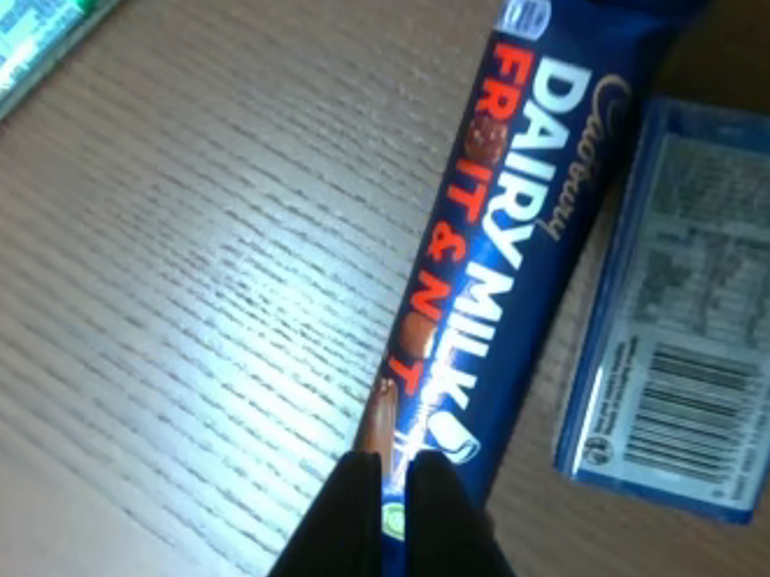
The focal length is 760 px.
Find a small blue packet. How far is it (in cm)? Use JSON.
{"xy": [745, 182], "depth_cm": 13.2}
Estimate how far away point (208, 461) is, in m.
0.191
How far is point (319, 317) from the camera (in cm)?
17.7
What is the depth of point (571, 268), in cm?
15.2
